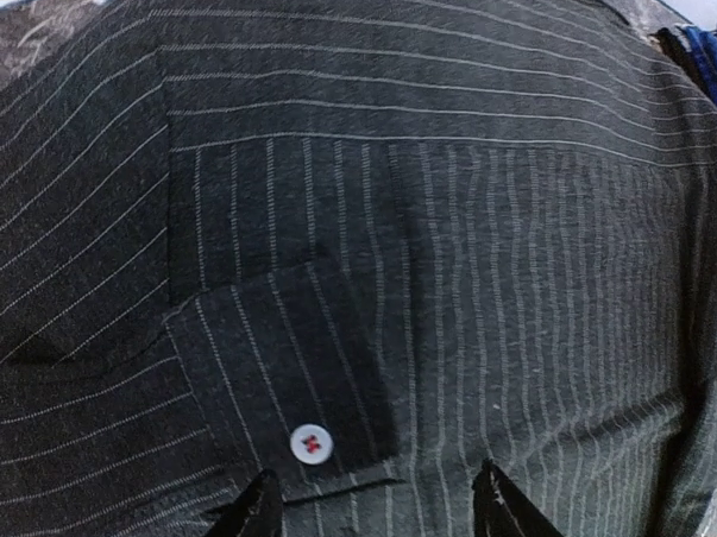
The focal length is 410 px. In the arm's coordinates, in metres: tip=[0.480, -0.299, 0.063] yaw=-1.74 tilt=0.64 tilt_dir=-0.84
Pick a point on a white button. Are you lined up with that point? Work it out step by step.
White button: at (312, 442)
Going straight down, the gripper lands at: (323, 435)
Offset right in the picture ≈ -0.005 m
Offset up in the picture ≈ -0.002 m
Picture right, in the arm's axes = (cos(yaw), sin(yaw)) = (cos(-1.74), sin(-1.74)) = (-0.168, -0.986)
Picture up, in the arm's axes = (-sin(yaw), cos(yaw)) = (0.986, -0.168)
Move = offset right × picture right + offset up × picture up = -0.005 × (-0.168, -0.986) + (-0.002) × (0.986, -0.168) = (-0.001, 0.005) m
New position = tip + move = (0.480, -0.299) + (-0.001, 0.005) = (0.479, -0.294) m
Length of the move = √((-0.001)² + 0.005²) = 0.005 m
Lined up (within 0.02 m)? 0.005 < 0.02, so yes
